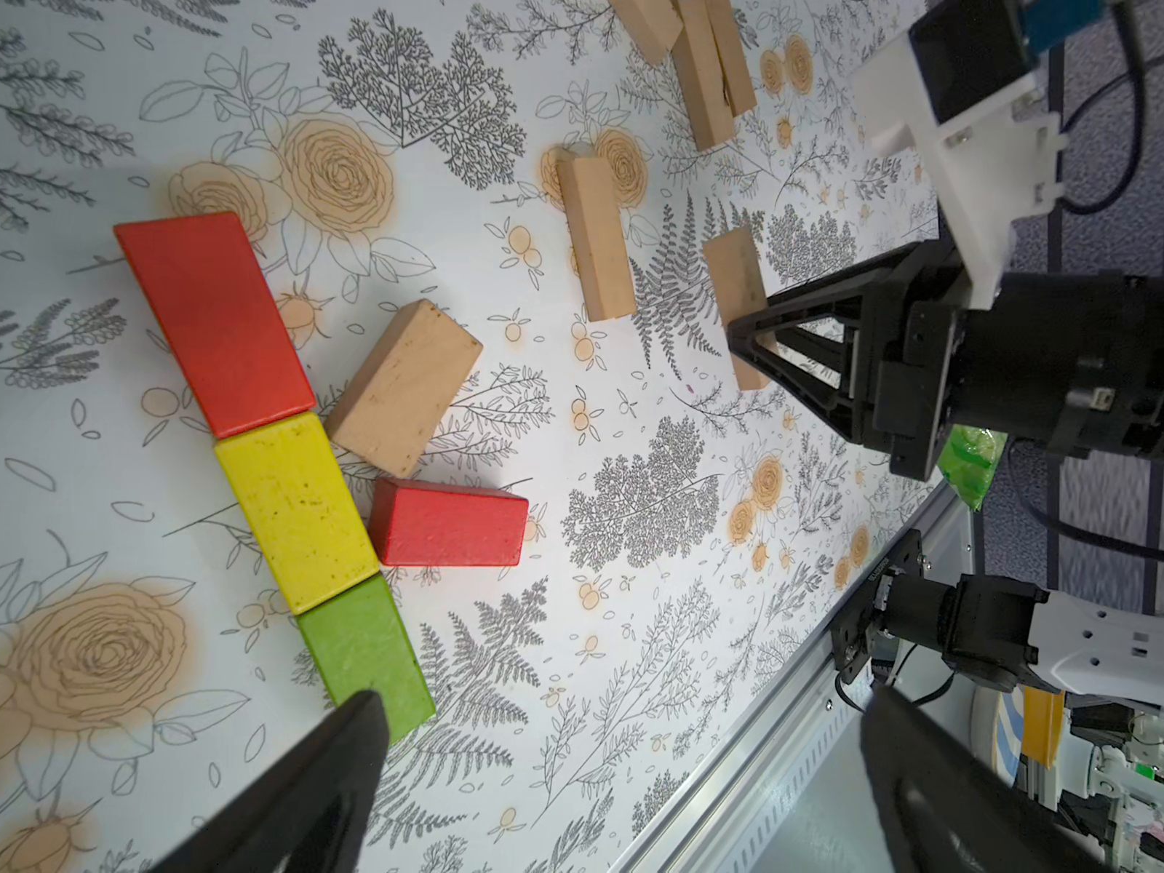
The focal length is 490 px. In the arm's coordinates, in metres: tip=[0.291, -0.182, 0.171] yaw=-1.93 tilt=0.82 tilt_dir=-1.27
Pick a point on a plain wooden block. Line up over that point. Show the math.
Plain wooden block: at (384, 420)
Spot straight below the gripper: (410, 573)
Error right in the picture ≈ -0.011 m
Error up in the picture ≈ 0.055 m
Picture right, in the arm's axes = (cos(yaw), sin(yaw)) = (cos(-1.93), sin(-1.93)) = (-0.352, -0.936)
Picture up, in the arm's axes = (-sin(yaw), cos(yaw)) = (0.936, -0.352)
Move = error right * picture right + error up * picture up = -0.011 * (-0.352, -0.936) + 0.055 * (0.936, -0.352) = (0.055, -0.009) m
Goal = tip + move = (0.291, -0.182) + (0.055, -0.009) = (0.346, -0.191) m
Length of the move = sqrt(0.055^2 + (-0.009)^2) = 0.056 m
Lined up before moving (within 0.02 m)? 0.056 >= 0.02, so no
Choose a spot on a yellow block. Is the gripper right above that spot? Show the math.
Yellow block: at (277, 462)
Spot straight below the gripper: (410, 573)
Error right in the picture ≈ -0.042 m
Error up in the picture ≈ 0.042 m
Picture right, in the arm's axes = (cos(yaw), sin(yaw)) = (cos(-1.93), sin(-1.93)) = (-0.352, -0.936)
Picture up, in the arm's axes = (-sin(yaw), cos(yaw)) = (0.936, -0.352)
Move = error right * picture right + error up * picture up = -0.042 * (-0.352, -0.936) + 0.042 * (0.936, -0.352) = (0.054, 0.025) m
Goal = tip + move = (0.291, -0.182) + (0.054, 0.025) = (0.345, -0.157) m
Length of the move = sqrt(0.054^2 + 0.025^2) = 0.060 m
Lined up (within 0.02 m)? 0.060 >= 0.02, so no
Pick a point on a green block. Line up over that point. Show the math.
Green block: at (355, 631)
Spot straight below the gripper: (410, 573)
Error right in the picture ≈ -0.020 m
Error up in the picture ≈ -0.016 m
Picture right, in the arm's axes = (cos(yaw), sin(yaw)) = (cos(-1.93), sin(-1.93)) = (-0.352, -0.936)
Picture up, in the arm's axes = (-sin(yaw), cos(yaw)) = (0.936, -0.352)
Move = error right * picture right + error up * picture up = -0.020 * (-0.352, -0.936) + (-0.016) * (0.936, -0.352) = (-0.008, 0.024) m
Goal = tip + move = (0.291, -0.182) + (-0.008, 0.024) = (0.283, -0.158) m
Length of the move = sqrt((-0.008)^2 + 0.024^2) = 0.025 m
Lined up before moving (within 0.02 m)? 0.025 >= 0.02, so no
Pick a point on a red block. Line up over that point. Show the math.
Red block: at (195, 265)
Spot straight below the gripper: (410, 573)
Error right in the picture ≈ -0.063 m
Error up in the picture ≈ 0.096 m
Picture right, in the arm's axes = (cos(yaw), sin(yaw)) = (cos(-1.93), sin(-1.93)) = (-0.352, -0.936)
Picture up, in the arm's axes = (-sin(yaw), cos(yaw)) = (0.936, -0.352)
Move = error right * picture right + error up * picture up = -0.063 * (-0.352, -0.936) + 0.096 * (0.936, -0.352) = (0.112, 0.025) m
Goal = tip + move = (0.291, -0.182) + (0.112, 0.025) = (0.403, -0.157) m
Length of the move = sqrt(0.112^2 + 0.025^2) = 0.115 m
Lined up before moving (within 0.02 m)? 0.115 >= 0.02, so no
